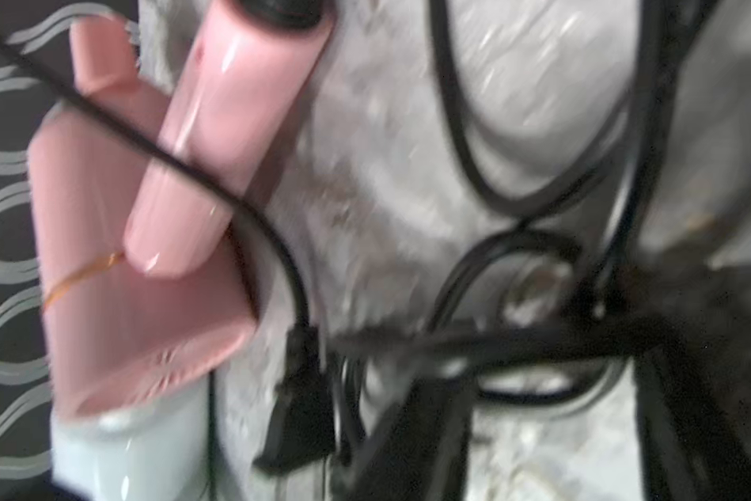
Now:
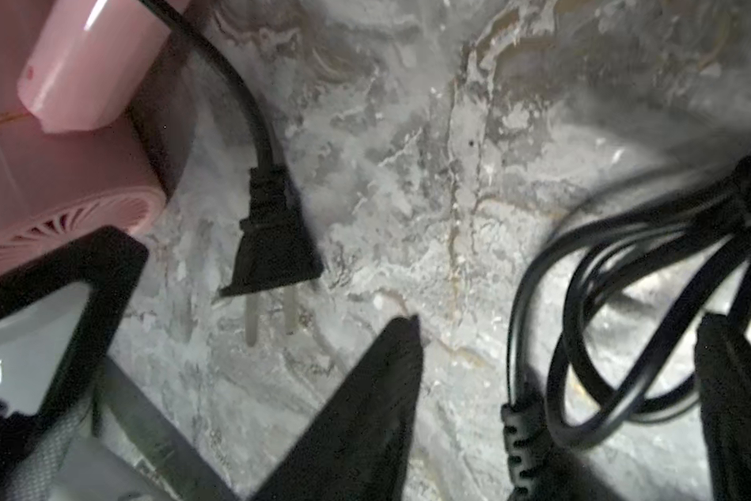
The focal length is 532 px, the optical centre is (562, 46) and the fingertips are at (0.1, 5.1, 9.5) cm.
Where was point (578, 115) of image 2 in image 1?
[625, 422]
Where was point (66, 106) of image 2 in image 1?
[158, 257]
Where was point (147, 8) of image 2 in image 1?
[206, 190]
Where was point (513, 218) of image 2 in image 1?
out of view
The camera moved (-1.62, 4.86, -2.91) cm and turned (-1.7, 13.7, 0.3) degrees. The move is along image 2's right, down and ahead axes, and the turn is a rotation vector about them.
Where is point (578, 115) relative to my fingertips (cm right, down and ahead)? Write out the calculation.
Same point in image 1: (625, 422)
Lens distortion: small
Without the rotation = (625, 422) rotated by (1.7, -13.7, -0.3) degrees = (499, 399)
Parallax in y = 399 − 115 = 284 px
Pixels from centre = 399 − 46 = 353 px
Depth = (focal length × move down − pixels from centre × move ahead) ÷ parallax = (532 × 4.86 − 353 × (-2.91)) ÷ 284 = (2585.52 − (-1027.23)) ÷ 284 = 3612.75 ÷ 284 = 12.7 cm
Right of the camera = (x − centre x) × depth ÷ focal length = (578 − 562) × 12.7 ÷ 532 = 0.4 cm
Down from the camera = (y − centre y) × depth ÷ focal length = (115 − 46) × 12.7 ÷ 532 = 1.6 cm
Offset = (right, down, depth) − fingertips = (0.4, 1.6, 12.7) − (0.1, 5.1, 9.5) = (0.3, -3.5, 3.2) cm
Between the fingers? no
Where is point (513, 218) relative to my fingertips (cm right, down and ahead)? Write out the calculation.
Same point in image 1: out of view, so can't triangulate
Depth ≈ 14.5 cm
Right of the camera ≈ -1.3 cm
Down from the camera ≈ 4.4 cm
Offset = (right, down, depth) − fingertips = (-1.3, 4.4, 14.5) − (0.1, 5.1, 9.5) = (-1.4, -0.7, 5.0) cm
Between the fingers? no
